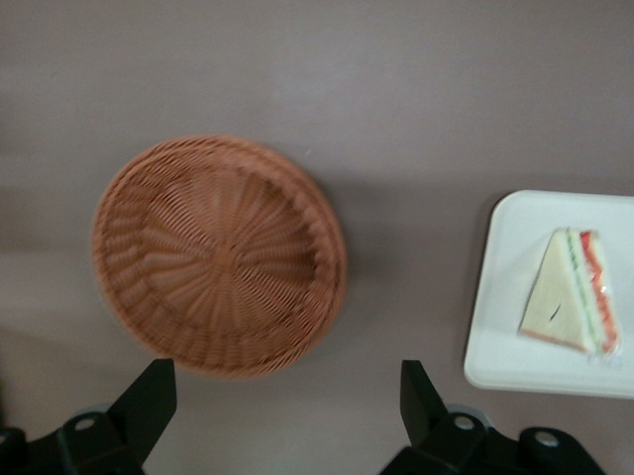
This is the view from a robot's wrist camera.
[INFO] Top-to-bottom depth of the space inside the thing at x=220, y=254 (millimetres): 47
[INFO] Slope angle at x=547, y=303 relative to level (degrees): 2
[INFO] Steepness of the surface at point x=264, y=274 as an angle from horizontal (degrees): 1
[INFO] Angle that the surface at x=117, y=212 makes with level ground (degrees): 61
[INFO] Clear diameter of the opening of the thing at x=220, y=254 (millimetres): 274
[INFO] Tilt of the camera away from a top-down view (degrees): 16
